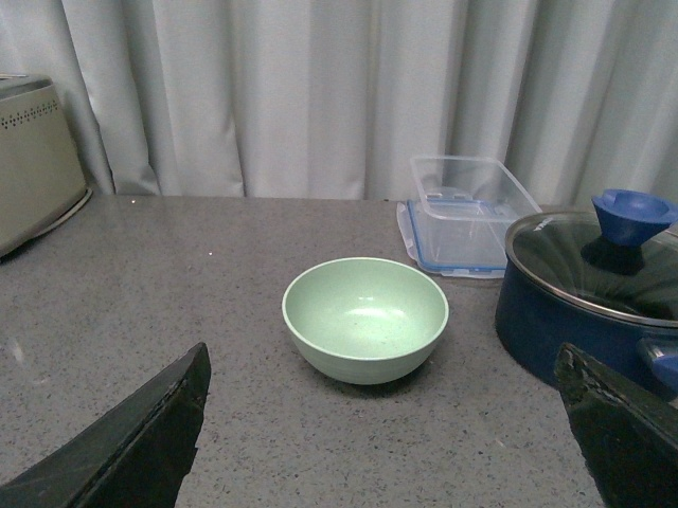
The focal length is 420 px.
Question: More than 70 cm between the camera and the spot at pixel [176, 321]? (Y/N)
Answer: N

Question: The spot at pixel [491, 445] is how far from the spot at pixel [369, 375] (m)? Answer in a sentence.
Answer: The distance of the spot at pixel [369, 375] from the spot at pixel [491, 445] is about 0.100 m.

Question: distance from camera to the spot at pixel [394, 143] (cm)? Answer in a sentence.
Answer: The camera sees the spot at pixel [394, 143] at a depth of 65.2 cm.

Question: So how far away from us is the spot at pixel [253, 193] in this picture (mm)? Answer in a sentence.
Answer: The z-distance from the camera to the spot at pixel [253, 193] is 698 mm.

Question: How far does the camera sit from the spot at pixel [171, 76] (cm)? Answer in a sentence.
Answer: Along the camera's viewing axis, the spot at pixel [171, 76] is 58.4 cm out.

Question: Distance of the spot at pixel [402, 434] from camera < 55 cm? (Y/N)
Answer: Y

